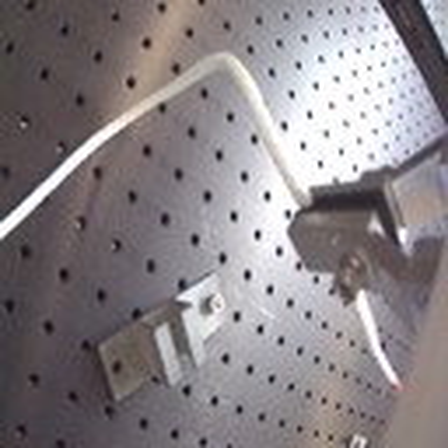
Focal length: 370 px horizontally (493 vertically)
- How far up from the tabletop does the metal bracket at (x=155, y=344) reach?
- 2.9 cm.
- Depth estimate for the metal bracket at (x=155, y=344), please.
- 20.5 cm.
